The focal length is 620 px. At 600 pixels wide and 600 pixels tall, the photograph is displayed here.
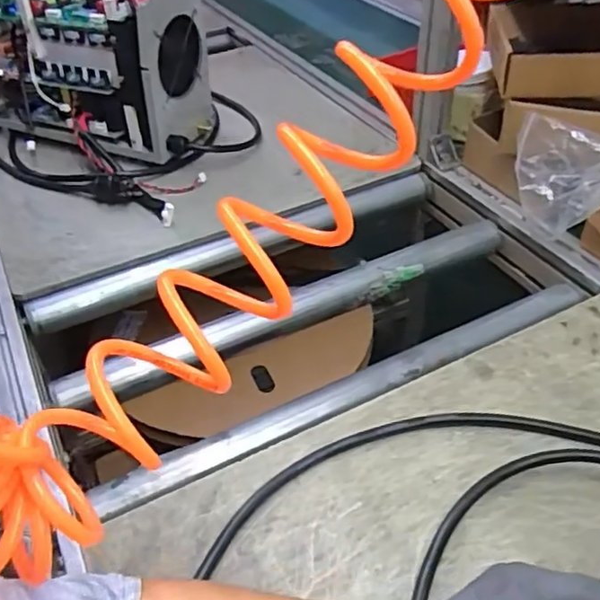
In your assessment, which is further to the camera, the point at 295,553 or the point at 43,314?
the point at 43,314

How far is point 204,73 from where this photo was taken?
94.9 cm

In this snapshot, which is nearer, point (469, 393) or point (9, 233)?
point (469, 393)

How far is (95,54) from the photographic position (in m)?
0.867

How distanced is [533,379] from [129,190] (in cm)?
57.9

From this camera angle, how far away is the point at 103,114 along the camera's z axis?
3.031 feet

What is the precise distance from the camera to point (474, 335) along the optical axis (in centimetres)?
68.4

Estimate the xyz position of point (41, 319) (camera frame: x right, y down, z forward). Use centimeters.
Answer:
(-31.2, 2.3, 73.5)

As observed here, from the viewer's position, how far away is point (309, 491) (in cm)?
52.5

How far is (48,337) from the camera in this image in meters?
0.734

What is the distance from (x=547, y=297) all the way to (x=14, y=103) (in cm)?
86.5

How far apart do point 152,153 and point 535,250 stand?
56.0 cm

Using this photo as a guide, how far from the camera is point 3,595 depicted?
0.307 m

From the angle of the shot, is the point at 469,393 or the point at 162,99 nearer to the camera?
the point at 469,393

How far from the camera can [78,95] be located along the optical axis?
3.043ft

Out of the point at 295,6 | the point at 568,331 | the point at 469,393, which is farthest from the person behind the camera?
the point at 295,6

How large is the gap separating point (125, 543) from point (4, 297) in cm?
37.5

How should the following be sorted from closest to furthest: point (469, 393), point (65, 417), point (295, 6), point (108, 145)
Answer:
point (65, 417)
point (469, 393)
point (108, 145)
point (295, 6)

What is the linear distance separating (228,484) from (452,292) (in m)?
0.673

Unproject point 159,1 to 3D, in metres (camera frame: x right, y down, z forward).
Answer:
(-0.185, -0.392, 0.802)

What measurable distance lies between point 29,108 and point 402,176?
618 mm

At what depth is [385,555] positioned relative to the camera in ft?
1.589

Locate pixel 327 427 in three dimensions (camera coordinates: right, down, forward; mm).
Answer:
(25, 118, 574)
